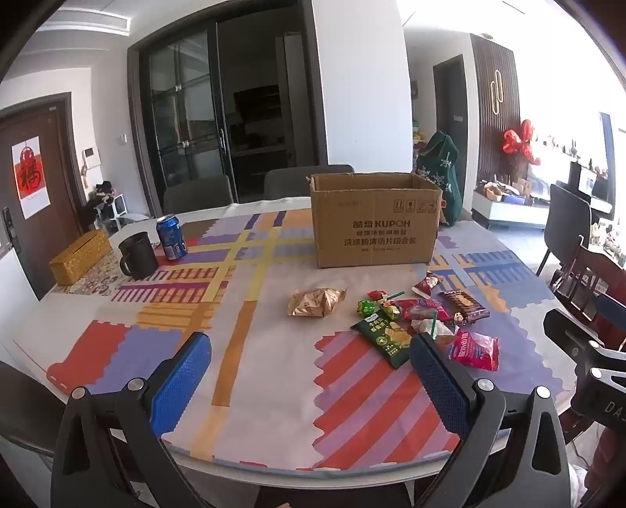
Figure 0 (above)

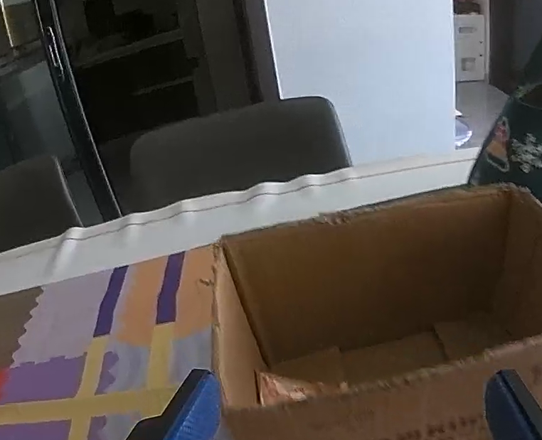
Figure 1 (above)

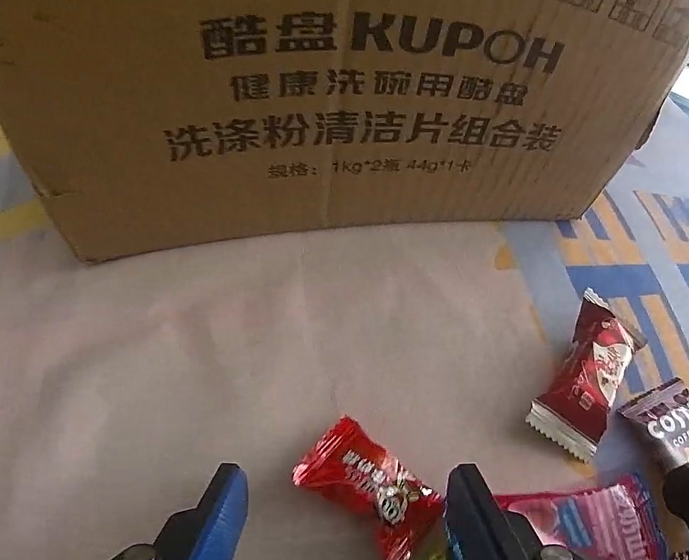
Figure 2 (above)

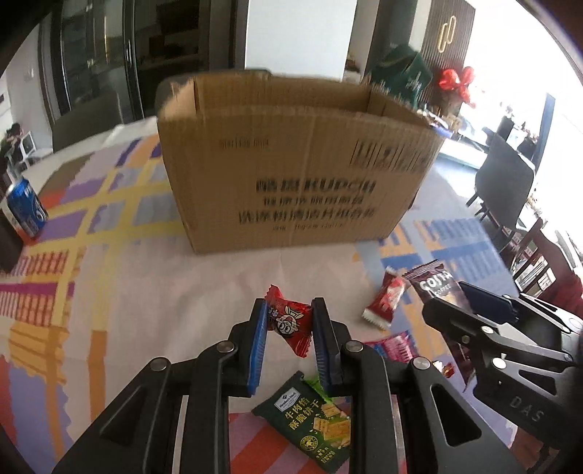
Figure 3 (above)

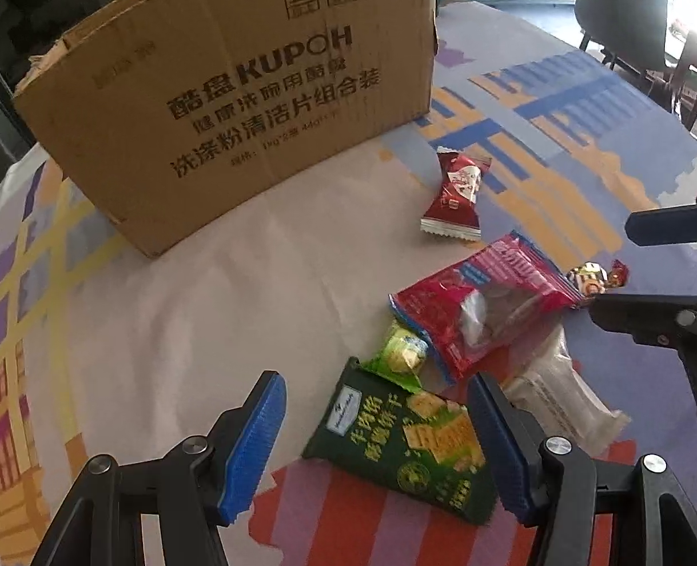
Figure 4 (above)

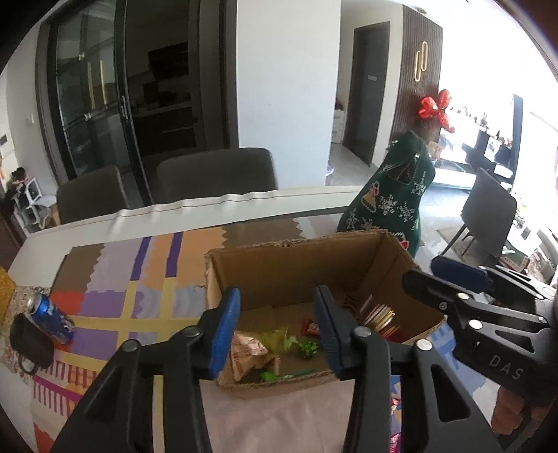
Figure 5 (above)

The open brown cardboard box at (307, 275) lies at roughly 28.7 centimeters from the camera.
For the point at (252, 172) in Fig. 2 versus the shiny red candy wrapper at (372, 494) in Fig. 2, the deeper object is the point at (252, 172) in Fig. 2.
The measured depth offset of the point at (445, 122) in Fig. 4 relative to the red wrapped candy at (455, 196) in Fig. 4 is 5.7 centimeters.
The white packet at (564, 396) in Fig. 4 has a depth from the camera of 11.7 centimeters.
